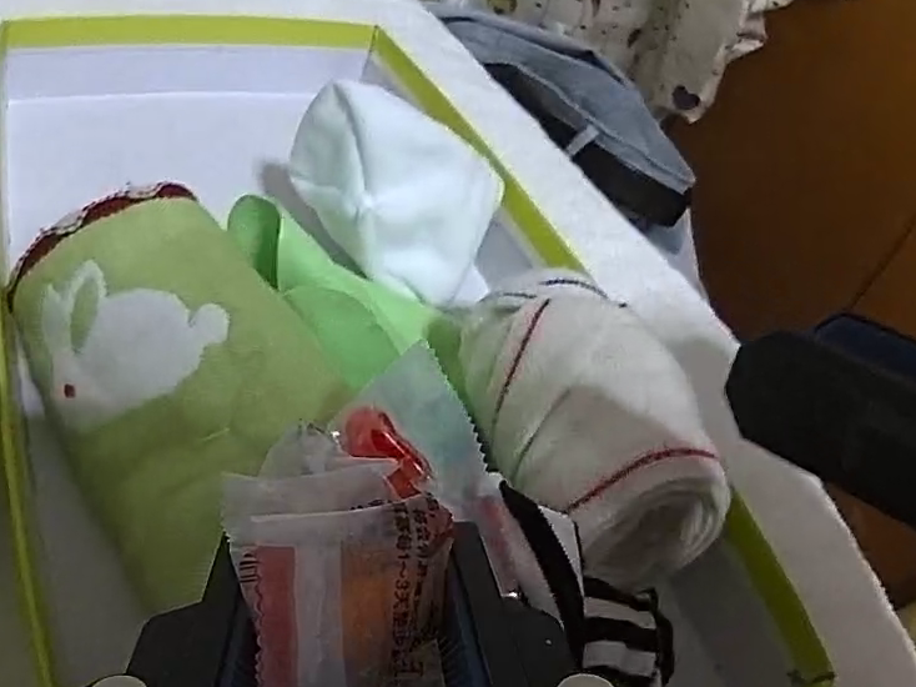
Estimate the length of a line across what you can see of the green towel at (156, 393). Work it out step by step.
Real size ≈ 5.7 cm
Edge pixels: (65, 449), (292, 311)
Size in pixels = √((292 - 65)² + (449 - 311)²) = 266 px
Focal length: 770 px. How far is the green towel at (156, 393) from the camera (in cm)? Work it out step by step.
Distance from the camera = focal length · real size / size in pixels = 770 · 5.7 / 266 = 16.5 cm
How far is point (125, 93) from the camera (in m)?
0.271
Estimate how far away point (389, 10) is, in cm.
40.1
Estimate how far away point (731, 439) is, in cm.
22.9
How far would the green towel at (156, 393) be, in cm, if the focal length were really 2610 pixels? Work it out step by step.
Distance from the camera = focal length · real size / size in pixels = 2610 · 5.7 / 266 = 55.9 cm
